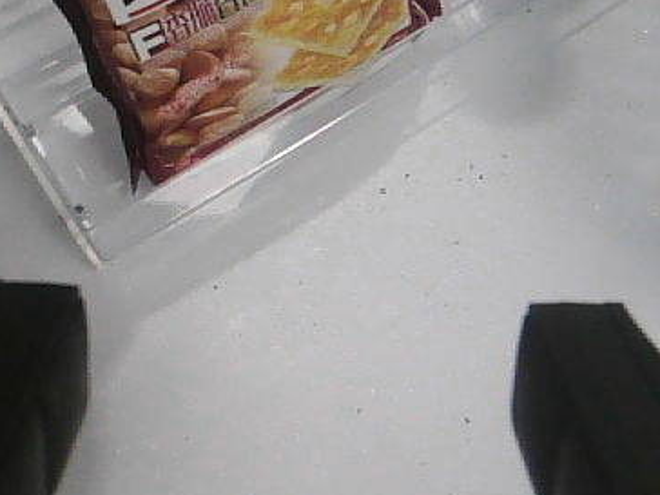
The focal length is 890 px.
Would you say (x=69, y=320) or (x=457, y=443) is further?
(x=457, y=443)

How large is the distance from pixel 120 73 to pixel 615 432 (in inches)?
9.62

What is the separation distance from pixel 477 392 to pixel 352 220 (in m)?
0.081

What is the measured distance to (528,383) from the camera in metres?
0.110

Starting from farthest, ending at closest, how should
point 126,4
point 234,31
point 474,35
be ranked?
point 474,35, point 234,31, point 126,4

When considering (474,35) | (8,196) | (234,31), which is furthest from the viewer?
(474,35)

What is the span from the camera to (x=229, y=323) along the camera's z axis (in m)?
0.339

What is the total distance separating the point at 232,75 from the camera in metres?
0.324

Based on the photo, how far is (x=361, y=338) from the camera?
337 mm

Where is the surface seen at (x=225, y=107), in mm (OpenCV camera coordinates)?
(-40, -53, 333)

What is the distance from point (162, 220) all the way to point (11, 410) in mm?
270

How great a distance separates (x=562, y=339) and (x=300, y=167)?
10.53 inches

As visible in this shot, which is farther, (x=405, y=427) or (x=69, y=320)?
(x=405, y=427)

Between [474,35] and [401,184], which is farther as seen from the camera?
[474,35]

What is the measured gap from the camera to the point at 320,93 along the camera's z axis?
0.358m

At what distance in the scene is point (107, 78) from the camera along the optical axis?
0.995ft

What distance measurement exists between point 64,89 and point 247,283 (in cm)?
12.3

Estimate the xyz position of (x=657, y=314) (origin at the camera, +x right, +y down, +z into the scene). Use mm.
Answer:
(122, 24, 340)

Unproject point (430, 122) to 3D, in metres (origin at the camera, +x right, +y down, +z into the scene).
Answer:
(0.043, -0.053, 0.373)

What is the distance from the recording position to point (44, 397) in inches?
3.83

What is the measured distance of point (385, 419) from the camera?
325 mm

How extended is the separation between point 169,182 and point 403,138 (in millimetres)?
99

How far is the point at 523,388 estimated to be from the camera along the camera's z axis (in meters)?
0.113
